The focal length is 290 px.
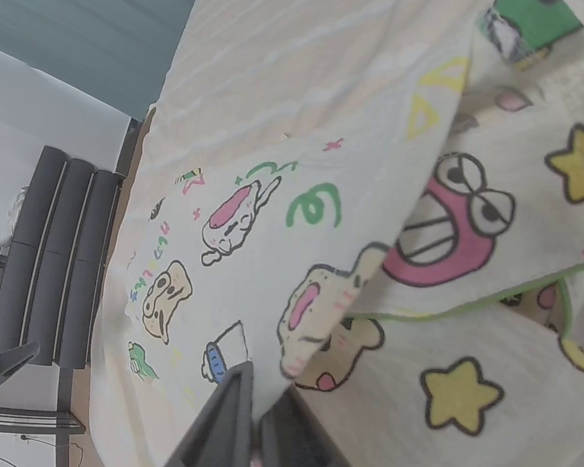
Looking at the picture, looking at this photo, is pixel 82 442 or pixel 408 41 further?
pixel 82 442

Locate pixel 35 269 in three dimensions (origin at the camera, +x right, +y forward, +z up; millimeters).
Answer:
(-1302, 1111, -211)

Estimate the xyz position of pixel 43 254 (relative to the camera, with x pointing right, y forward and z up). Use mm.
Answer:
(-1294, 1164, -133)

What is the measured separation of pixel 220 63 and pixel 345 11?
0.629 feet

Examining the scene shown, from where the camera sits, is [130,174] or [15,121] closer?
[15,121]

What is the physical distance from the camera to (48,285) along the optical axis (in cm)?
114.6

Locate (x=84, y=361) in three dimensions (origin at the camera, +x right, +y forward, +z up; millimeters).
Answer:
(-1086, 1226, -717)

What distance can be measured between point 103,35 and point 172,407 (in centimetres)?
181.8

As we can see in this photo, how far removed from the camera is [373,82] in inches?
7.08

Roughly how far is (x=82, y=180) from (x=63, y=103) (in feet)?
1.77

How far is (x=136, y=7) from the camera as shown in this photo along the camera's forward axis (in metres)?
1.06

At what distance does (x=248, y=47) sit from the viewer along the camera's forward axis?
0.30m

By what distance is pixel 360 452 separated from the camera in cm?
10.8

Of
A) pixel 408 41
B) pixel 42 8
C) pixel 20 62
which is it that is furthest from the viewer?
pixel 20 62

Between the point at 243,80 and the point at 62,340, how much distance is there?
62.71 inches

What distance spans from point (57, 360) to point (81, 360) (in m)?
0.13

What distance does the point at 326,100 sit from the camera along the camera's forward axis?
20.3 centimetres

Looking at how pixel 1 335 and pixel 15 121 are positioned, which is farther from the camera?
pixel 15 121

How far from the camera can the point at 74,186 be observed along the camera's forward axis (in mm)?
1378

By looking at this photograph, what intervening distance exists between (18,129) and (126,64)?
29.94 inches

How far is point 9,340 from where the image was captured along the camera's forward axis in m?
0.92

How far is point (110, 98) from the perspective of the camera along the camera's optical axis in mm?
1566

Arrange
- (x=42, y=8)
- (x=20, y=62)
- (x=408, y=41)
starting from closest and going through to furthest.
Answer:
(x=408, y=41) < (x=42, y=8) < (x=20, y=62)
